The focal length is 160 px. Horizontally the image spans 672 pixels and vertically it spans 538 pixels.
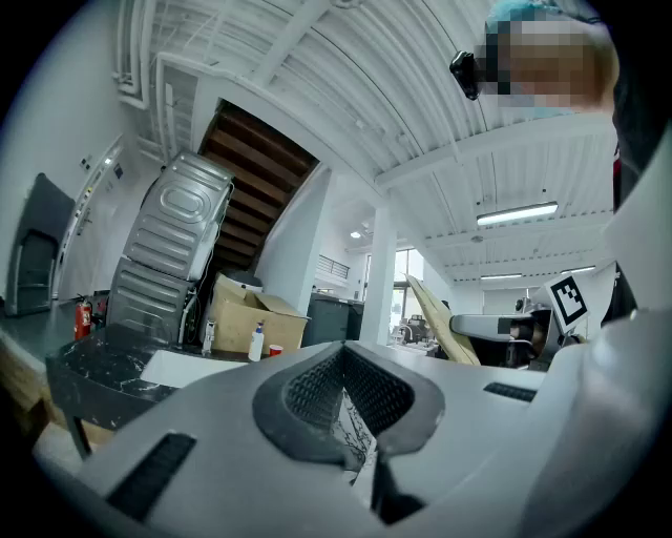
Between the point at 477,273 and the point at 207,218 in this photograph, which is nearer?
the point at 207,218

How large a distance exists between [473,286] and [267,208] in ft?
22.68

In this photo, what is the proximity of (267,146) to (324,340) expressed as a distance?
215.9cm

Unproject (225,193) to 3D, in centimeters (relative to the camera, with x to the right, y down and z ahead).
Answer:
(-82.4, -53.5, 95.7)

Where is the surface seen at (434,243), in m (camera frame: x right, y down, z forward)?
(2.060, -0.506, 3.068)

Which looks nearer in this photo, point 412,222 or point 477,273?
point 412,222

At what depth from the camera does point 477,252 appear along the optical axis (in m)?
3.15

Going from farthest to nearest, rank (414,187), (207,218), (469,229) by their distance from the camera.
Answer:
(469,229) > (414,187) > (207,218)

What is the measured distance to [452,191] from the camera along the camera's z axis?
1.84m

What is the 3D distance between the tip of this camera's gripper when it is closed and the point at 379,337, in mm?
1718

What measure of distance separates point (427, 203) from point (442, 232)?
0.99 m

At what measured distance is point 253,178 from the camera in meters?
1.65

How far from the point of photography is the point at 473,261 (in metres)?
3.60

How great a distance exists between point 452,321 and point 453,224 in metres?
3.08

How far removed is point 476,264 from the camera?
373.8 centimetres

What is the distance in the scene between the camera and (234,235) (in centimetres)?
207.5

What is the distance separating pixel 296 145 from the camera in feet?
5.04

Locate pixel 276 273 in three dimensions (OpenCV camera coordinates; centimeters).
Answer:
(-73.2, 8.2, 182.6)

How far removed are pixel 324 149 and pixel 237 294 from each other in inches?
62.76

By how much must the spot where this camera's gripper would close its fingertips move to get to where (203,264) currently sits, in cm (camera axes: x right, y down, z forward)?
(-94.3, -7.1, 79.8)

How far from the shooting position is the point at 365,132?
1.37 meters

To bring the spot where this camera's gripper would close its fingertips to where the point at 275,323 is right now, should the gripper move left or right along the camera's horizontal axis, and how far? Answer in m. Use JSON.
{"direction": "left", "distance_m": 0.378}

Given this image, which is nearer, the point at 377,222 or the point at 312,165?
the point at 312,165

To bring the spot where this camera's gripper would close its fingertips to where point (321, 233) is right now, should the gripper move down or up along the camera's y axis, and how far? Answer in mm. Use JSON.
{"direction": "up", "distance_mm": 369}

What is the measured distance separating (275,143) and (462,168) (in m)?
2.03

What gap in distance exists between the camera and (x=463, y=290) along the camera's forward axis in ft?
16.85

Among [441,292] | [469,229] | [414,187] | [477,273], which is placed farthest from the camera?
[441,292]
